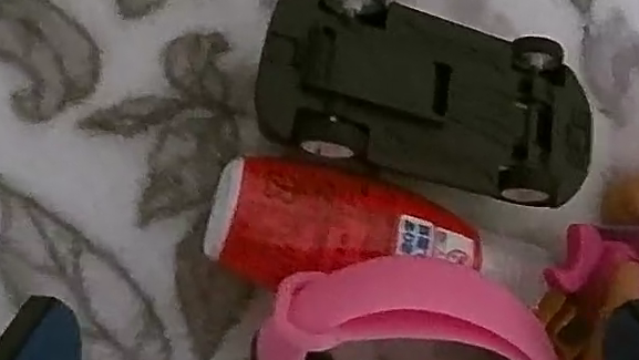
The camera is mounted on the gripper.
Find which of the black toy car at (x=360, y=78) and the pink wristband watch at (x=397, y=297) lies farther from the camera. black toy car
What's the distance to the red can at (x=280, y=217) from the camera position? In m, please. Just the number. 0.123
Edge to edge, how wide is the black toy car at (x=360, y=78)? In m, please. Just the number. 0.033
